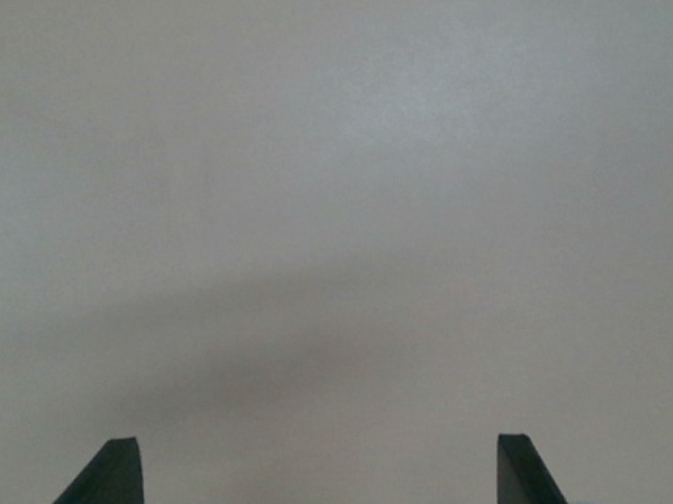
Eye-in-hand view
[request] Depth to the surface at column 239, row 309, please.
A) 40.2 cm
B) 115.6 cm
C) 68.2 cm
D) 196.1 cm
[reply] C)
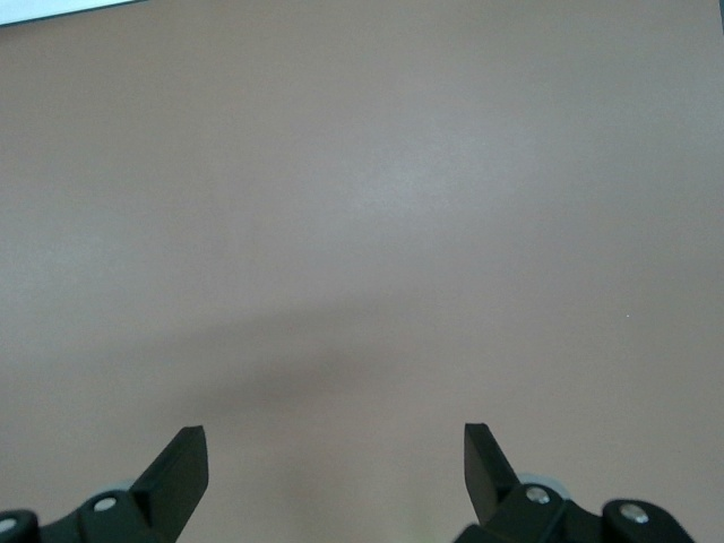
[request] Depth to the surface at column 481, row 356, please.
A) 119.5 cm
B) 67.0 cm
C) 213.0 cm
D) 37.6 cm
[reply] B)
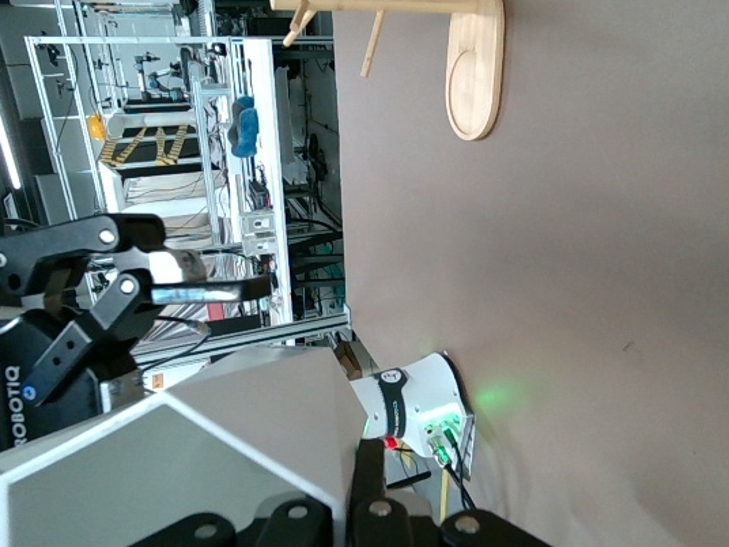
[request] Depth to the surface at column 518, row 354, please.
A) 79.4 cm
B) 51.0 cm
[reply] A)
